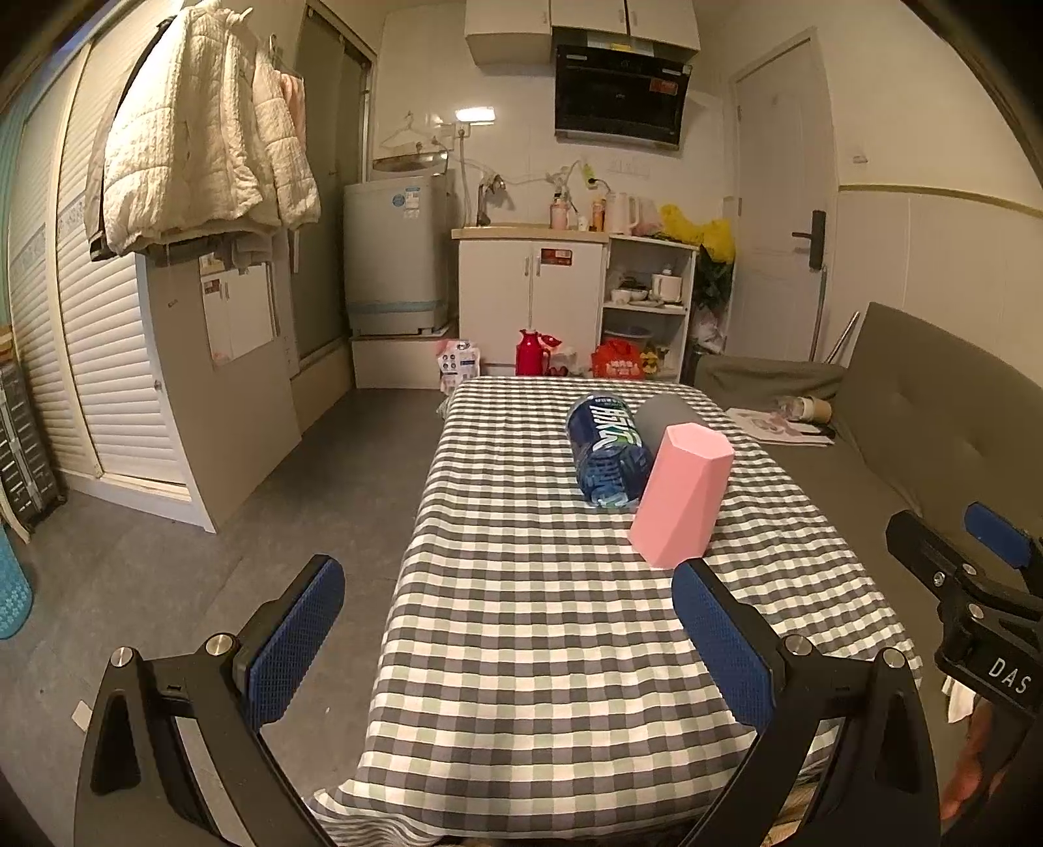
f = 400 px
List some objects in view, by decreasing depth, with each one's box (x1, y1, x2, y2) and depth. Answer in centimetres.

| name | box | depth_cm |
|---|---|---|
| white kitchen cabinet | [459, 238, 603, 369] | 184.4 |
| red plastic bag | [591, 338, 645, 379] | 182.3 |
| yellow plastic bag | [660, 204, 735, 264] | 174.3 |
| white washing machine | [344, 172, 451, 336] | 165.7 |
| red kettle | [516, 330, 550, 375] | 163.7 |
| gray cylinder | [634, 393, 705, 459] | 37.4 |
| blue plastic bottle | [566, 394, 653, 508] | 31.7 |

